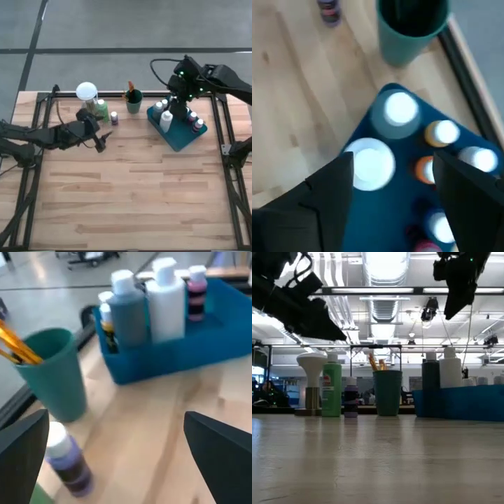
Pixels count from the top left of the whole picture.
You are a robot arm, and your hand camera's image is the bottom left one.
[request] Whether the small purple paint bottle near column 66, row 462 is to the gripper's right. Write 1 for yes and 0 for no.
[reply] 0
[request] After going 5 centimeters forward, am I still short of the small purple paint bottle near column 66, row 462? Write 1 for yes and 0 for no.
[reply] 1
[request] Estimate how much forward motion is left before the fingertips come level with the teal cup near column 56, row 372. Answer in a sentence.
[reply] The gripper's remaining advance to be level with the teal cup near column 56, row 372 is 6.3 inches.
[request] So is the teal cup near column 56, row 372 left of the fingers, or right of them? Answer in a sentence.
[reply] Relative to the end effector, the teal cup near column 56, row 372 falls on the left.
